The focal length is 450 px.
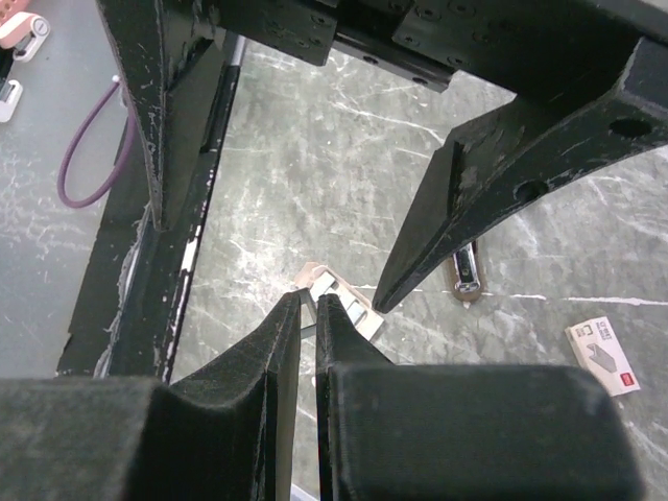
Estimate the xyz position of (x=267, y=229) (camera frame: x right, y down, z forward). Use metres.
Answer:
(-0.065, -0.021, 0.442)

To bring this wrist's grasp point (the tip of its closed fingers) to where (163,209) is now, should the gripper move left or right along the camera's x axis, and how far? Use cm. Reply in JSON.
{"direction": "left", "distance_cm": 5.2}

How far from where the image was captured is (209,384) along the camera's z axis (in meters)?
0.075

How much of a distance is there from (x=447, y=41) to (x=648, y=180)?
361 mm

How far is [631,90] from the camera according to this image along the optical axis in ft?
0.290

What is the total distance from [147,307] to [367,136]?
0.902 feet

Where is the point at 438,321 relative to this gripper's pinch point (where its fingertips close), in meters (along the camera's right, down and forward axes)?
(0.095, 0.042, 0.230)

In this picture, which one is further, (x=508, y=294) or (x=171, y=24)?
(x=508, y=294)

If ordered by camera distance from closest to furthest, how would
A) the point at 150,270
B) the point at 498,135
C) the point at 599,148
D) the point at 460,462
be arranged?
the point at 460,462, the point at 599,148, the point at 498,135, the point at 150,270

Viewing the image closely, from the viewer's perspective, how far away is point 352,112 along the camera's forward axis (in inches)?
18.54

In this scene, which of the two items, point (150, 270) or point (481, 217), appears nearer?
point (481, 217)

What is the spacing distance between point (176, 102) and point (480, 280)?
0.306 meters

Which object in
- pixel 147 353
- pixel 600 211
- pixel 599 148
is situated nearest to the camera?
pixel 599 148

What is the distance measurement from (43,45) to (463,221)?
69.8cm

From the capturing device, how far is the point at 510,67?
116mm

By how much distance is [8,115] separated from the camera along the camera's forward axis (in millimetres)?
569

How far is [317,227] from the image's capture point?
43.2 centimetres

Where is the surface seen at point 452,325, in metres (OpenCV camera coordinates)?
(0.098, 0.062, 0.376)

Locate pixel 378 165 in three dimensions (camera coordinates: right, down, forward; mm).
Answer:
(43, -83, 443)

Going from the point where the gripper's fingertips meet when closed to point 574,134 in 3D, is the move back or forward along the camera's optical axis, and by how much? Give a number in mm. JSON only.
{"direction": "back", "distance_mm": 45}

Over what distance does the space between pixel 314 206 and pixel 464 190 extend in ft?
1.006

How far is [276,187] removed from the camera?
0.457 metres

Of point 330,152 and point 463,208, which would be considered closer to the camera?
point 463,208

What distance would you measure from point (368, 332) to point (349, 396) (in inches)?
14.01

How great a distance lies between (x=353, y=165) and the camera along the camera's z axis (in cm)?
44.8

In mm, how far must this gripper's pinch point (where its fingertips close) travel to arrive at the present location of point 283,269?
277

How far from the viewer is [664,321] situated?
346 mm
